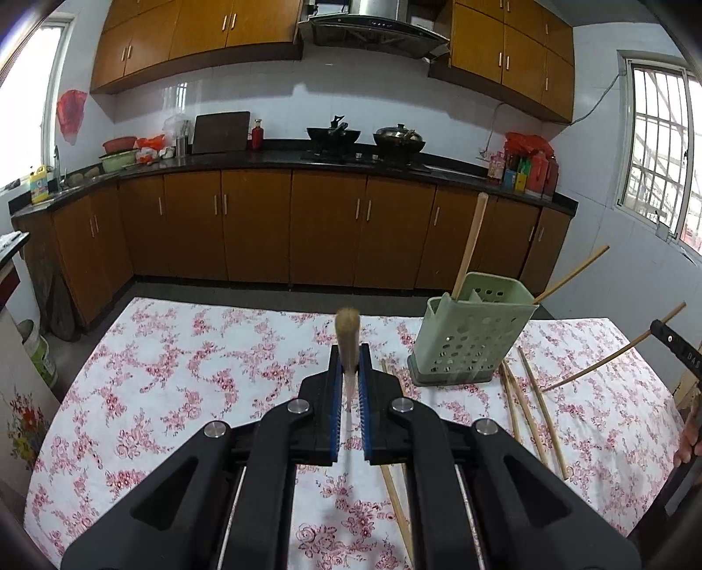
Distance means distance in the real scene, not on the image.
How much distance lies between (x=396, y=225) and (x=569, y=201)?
139.0cm

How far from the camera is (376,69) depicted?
4.555 feet

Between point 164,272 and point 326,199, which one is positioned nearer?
point 326,199

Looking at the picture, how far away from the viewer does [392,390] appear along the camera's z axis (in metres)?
0.085

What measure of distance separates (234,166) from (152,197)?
0.547 metres

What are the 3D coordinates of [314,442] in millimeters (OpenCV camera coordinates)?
(-9, 42, 63)

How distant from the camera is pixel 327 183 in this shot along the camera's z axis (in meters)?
1.266

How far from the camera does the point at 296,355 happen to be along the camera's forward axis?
1.138 ft

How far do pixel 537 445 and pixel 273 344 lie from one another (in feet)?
1.264

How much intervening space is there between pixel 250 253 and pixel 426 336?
51.50 inches

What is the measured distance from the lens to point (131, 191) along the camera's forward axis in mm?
1123

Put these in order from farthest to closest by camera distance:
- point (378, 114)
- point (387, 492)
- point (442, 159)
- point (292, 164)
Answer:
point (442, 159) > point (378, 114) > point (292, 164) > point (387, 492)

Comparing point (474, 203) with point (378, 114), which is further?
point (378, 114)

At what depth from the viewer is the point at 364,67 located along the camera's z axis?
1.378 metres

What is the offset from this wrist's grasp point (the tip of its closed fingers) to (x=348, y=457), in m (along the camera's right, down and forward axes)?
(-0.002, 0.141, 0.105)

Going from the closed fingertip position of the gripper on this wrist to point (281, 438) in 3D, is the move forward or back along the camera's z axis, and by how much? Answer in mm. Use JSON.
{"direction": "back", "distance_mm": 70}

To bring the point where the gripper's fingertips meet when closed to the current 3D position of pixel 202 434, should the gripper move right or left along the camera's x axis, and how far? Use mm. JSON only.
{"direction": "left", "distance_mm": 40}

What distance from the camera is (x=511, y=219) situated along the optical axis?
142.4 centimetres

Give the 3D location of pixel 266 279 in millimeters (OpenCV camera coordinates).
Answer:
(-489, -32, 1526)

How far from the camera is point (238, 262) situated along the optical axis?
4.750 feet

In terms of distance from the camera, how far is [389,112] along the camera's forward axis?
5.096 ft

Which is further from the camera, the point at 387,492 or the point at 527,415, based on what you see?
the point at 527,415

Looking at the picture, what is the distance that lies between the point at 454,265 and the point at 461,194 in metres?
0.446

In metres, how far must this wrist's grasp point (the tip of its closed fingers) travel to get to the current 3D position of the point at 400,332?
0.296

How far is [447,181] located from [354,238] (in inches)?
23.38

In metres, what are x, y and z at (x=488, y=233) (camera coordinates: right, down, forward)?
(0.836, -0.312, 1.467)

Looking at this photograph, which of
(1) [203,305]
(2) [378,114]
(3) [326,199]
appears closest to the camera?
(1) [203,305]
